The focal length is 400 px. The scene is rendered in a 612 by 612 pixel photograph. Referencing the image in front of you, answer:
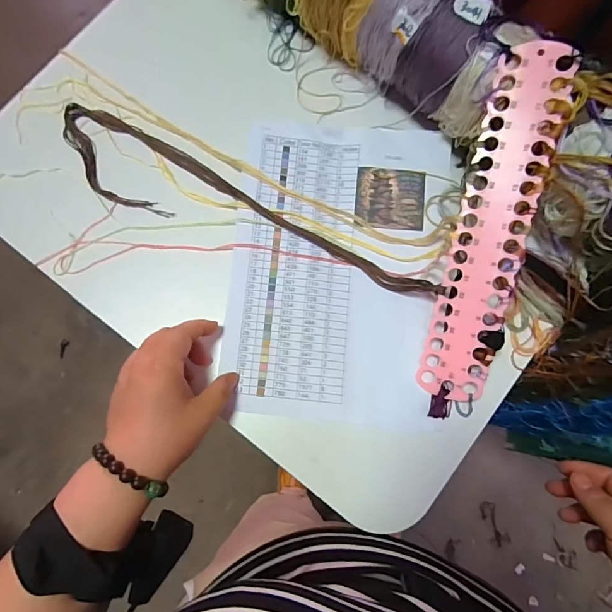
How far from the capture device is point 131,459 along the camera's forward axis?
0.283 metres

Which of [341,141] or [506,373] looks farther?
[341,141]

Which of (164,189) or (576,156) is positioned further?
(164,189)

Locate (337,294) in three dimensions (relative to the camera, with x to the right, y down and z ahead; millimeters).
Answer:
(30, -9, 397)

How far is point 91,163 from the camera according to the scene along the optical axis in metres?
0.429

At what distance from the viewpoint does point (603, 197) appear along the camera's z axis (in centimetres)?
34.4

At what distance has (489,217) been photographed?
1.179 feet

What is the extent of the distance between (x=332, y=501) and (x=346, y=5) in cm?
45.5

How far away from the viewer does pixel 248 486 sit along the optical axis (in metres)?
1.221

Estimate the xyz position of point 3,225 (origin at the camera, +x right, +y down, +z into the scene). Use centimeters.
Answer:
(-31.1, -8.1, 41.2)

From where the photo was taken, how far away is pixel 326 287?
0.397 meters

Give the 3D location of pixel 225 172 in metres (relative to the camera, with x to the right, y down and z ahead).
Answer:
(-0.082, -0.133, 0.422)

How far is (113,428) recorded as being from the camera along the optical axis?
0.305 metres

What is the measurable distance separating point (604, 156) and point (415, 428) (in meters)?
0.266

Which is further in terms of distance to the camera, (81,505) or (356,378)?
(356,378)

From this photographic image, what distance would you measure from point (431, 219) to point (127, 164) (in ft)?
1.038

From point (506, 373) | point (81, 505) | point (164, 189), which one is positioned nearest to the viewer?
point (81, 505)

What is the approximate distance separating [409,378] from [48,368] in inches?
52.41

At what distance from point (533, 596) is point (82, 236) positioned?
1.479 m

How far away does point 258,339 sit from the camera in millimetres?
383

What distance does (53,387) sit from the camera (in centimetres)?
130.4

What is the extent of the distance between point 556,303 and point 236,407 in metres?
0.322

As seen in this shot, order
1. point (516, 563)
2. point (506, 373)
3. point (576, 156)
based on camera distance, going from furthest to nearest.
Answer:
point (516, 563) → point (506, 373) → point (576, 156)
